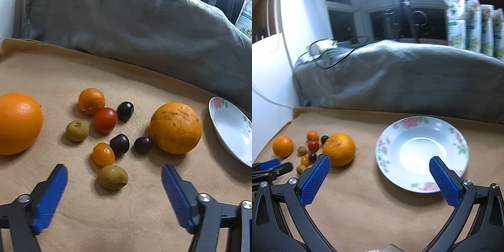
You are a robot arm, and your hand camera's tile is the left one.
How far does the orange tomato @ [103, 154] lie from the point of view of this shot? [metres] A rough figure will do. 0.17 m
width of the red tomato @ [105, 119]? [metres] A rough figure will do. 0.03 m
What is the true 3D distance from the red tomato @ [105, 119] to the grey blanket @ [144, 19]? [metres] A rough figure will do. 0.19 m
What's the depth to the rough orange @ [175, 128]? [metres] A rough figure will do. 0.18 m
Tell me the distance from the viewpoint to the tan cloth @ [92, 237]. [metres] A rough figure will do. 0.12 m
